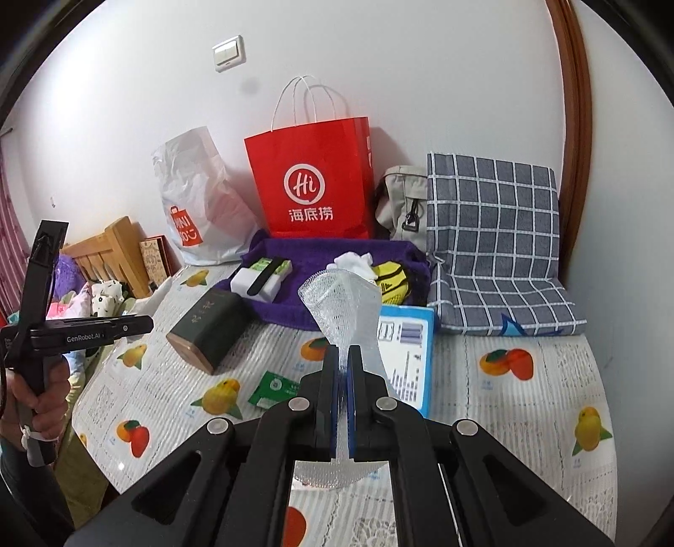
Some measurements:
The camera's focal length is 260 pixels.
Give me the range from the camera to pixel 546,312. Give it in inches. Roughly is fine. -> ~12 inches.
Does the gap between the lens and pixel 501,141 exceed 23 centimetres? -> Yes.
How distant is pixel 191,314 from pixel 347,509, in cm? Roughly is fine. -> ~34 centimetres.
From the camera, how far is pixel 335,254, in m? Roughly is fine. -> ~0.53 metres.
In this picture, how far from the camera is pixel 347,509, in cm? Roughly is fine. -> ~18 centimetres.
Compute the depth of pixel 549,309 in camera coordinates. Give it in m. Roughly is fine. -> ~0.31 metres.
